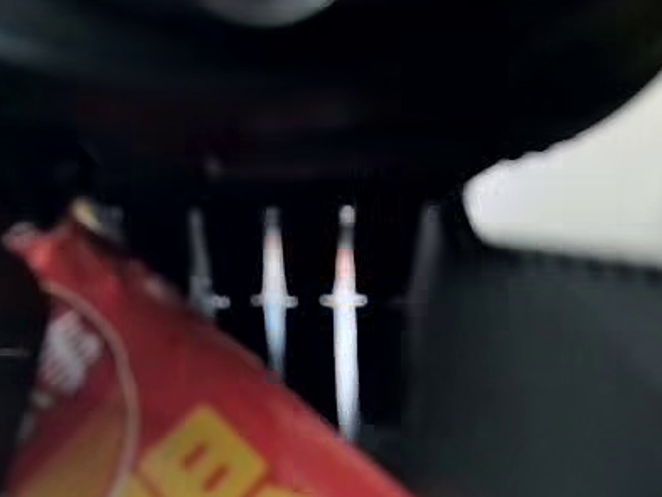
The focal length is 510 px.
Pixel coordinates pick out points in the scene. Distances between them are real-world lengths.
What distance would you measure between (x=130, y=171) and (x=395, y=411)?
8.8 centimetres

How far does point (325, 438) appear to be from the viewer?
0.083 metres

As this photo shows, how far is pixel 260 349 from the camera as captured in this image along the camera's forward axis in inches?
4.76

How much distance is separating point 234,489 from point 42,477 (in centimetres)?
3.3

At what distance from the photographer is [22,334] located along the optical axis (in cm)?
7.0

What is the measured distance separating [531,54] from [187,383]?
0.223 feet

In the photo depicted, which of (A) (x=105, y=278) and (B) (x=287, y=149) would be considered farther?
(A) (x=105, y=278)

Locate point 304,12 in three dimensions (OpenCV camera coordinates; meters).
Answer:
(-0.003, -0.023, 0.053)

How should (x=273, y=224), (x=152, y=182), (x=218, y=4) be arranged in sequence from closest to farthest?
(x=218, y=4) < (x=152, y=182) < (x=273, y=224)

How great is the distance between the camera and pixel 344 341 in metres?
0.123

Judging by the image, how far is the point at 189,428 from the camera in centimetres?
8.0

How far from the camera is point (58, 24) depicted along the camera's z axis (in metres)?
0.048

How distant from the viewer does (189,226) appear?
4.38 inches

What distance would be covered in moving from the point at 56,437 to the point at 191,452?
2.3 centimetres

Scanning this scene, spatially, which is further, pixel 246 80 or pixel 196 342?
pixel 196 342

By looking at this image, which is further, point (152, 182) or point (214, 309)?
point (214, 309)

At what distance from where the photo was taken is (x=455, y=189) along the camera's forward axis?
0.260ft

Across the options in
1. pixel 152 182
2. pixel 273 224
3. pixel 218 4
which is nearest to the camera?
pixel 218 4

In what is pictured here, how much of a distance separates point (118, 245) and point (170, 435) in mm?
43

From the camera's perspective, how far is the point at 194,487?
7.5cm

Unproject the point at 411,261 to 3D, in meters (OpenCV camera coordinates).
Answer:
(0.018, 0.003, 0.119)

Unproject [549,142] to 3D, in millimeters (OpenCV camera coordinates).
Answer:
(28, -13, 70)

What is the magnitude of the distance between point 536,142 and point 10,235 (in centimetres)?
7.2
